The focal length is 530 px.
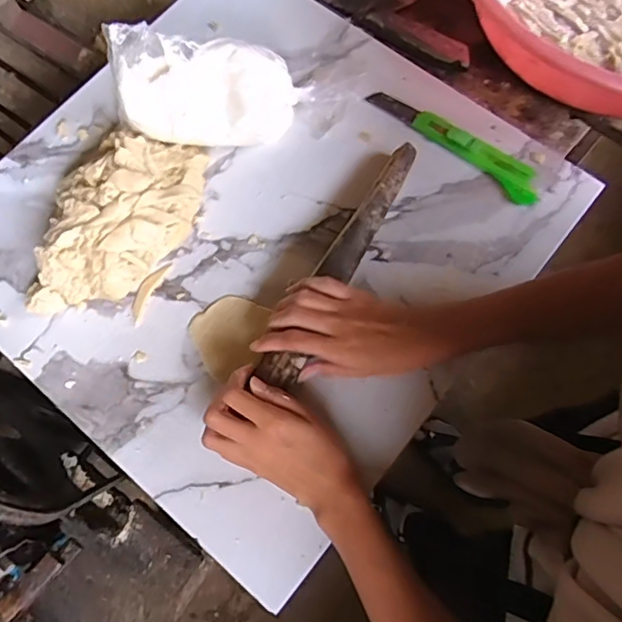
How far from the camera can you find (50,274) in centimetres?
47.8

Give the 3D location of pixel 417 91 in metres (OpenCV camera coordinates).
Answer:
(0.112, -0.231, 0.553)

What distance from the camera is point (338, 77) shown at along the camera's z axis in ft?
1.77

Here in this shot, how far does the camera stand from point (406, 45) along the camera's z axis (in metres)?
0.57

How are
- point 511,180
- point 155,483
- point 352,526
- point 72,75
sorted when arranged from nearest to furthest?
point 352,526
point 155,483
point 511,180
point 72,75

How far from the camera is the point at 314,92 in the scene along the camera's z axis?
53.9 centimetres

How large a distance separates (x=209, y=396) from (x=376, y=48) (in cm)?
40.7

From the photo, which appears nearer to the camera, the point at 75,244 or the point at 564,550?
the point at 564,550

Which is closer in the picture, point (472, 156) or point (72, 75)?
point (472, 156)

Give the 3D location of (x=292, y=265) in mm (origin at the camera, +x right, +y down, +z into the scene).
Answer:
(-17, -43, 503)

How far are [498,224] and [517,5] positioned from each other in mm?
269

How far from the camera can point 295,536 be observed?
0.44 meters

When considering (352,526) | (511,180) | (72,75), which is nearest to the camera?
(352,526)

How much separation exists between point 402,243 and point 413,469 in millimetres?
832

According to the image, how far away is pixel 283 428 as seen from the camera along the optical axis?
406 millimetres

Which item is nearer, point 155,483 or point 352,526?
point 352,526

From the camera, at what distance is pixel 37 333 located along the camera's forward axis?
49.4 centimetres

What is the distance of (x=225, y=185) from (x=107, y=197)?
11.4cm

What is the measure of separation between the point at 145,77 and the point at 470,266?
1.168 ft

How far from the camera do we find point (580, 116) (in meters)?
0.56

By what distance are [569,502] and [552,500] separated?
0.01m

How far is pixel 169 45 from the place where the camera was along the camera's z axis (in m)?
0.46

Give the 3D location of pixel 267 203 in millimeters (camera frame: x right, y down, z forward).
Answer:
(-44, -108, 529)
